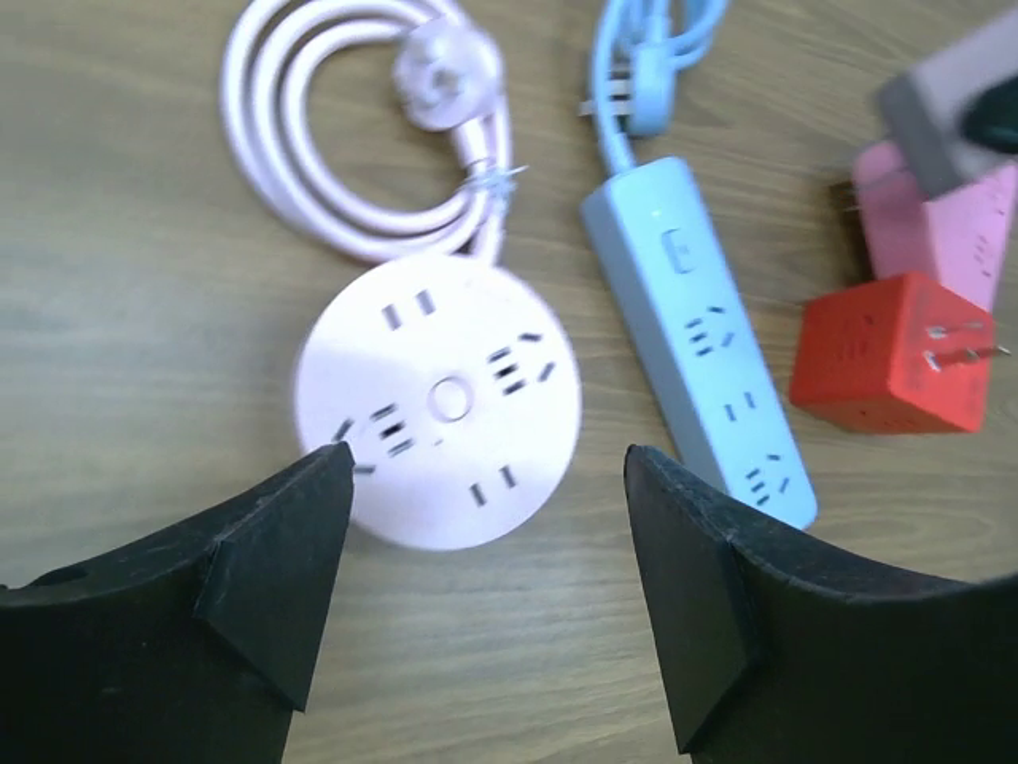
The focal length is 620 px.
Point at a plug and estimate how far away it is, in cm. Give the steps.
Location: (447, 70)
Endpoints: (398, 91), (499, 51)
Span in the image = sqrt((499 - 398)**2 + (91 - 51)**2) = 109 px
True span ~ 3.9 cm
Distance from the camera = focal length * true span / span in the image = 620 * 3.9 / 109 = 22.2 cm
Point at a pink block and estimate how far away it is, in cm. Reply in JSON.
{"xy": [951, 237], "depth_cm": 31.3}
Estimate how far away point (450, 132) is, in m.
0.246
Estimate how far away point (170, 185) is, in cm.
20.2
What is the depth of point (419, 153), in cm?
23.9
